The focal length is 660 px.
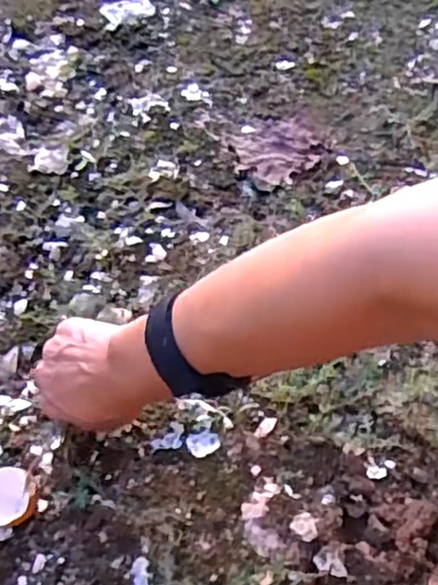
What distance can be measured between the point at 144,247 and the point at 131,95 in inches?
10.54

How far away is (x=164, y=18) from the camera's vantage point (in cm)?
100.1

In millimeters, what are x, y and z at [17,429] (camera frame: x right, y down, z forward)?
(-178, 122, 578)

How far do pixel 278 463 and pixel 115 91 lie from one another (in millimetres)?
559

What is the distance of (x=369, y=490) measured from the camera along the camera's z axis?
0.501m

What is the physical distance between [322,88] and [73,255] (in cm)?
39.2

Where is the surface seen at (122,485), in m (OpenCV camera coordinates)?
(-0.080, 0.162, 0.538)

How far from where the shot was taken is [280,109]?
33.40 inches

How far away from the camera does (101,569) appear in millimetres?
489

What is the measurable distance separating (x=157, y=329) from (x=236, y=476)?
0.651ft

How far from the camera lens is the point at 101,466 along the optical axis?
0.548 m

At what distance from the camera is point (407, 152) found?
77.6cm

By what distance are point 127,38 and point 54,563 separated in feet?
2.376

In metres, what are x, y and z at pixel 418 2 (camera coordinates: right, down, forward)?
(0.294, -0.421, 1.010)

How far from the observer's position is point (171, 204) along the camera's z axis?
74.5cm

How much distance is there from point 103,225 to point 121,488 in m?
0.305

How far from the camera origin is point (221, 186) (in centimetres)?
76.3

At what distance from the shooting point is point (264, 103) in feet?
2.821
